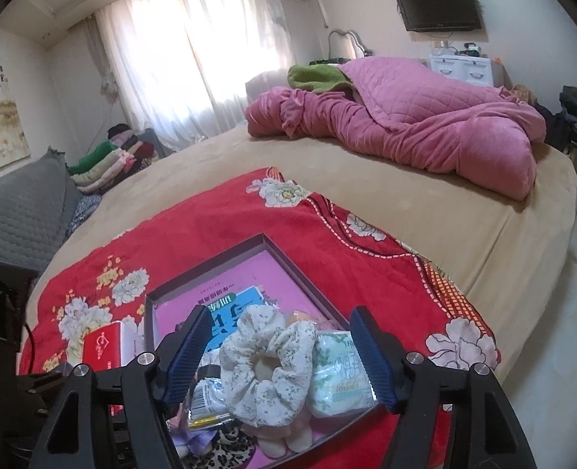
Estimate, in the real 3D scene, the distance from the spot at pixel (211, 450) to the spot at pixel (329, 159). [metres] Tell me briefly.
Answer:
My estimate is 0.703 m.
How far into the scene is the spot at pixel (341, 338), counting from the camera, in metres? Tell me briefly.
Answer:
I'd estimate 0.195 m.
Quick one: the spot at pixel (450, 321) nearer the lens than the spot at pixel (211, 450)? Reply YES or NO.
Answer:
NO
